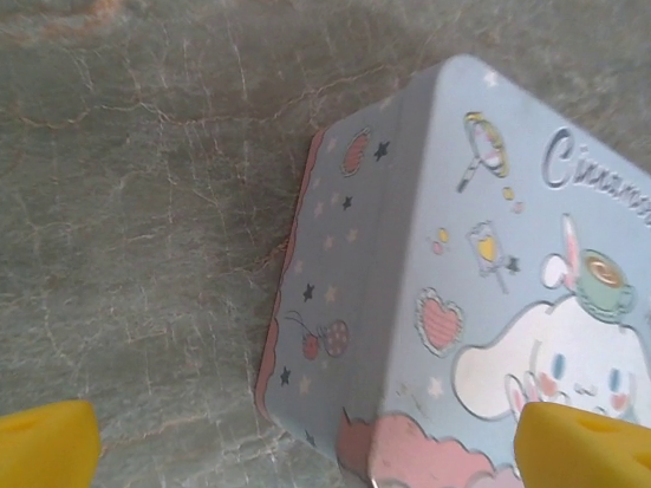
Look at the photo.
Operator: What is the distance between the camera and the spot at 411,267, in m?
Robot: Around 0.122 m
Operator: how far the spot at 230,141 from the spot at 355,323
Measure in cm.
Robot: Around 8.8 cm
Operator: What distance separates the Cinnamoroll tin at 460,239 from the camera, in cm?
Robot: Around 13.2 cm
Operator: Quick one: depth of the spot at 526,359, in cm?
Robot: Around 14.6 cm
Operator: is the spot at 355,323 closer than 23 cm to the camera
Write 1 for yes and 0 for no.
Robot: 1
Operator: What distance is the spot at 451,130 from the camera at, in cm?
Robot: Around 13.3 cm
